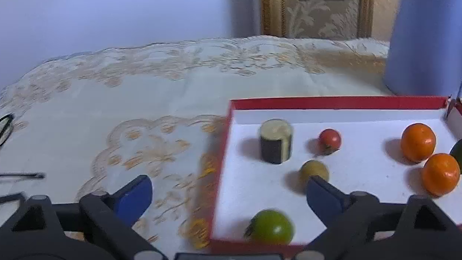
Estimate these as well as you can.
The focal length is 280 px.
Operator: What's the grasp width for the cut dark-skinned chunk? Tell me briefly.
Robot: About 0.033 m, judging by the image.
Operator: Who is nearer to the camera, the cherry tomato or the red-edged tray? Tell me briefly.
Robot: The cherry tomato, by the look of it.
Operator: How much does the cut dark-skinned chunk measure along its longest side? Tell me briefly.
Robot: Around 0.047 m, longest side.
